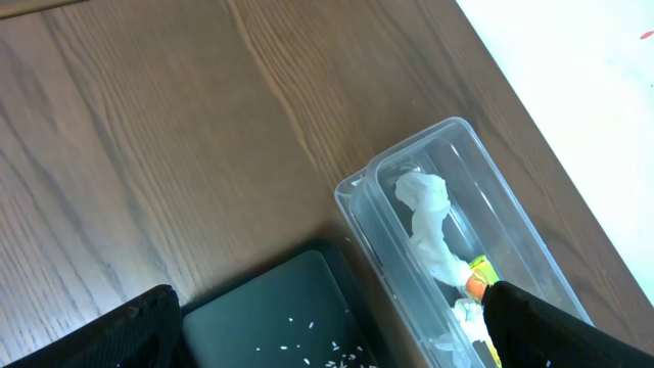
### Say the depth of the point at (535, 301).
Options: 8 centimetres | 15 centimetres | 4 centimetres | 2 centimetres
8 centimetres

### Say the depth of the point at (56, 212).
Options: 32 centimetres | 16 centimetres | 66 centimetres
32 centimetres

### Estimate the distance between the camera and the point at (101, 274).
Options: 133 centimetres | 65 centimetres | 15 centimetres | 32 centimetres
32 centimetres

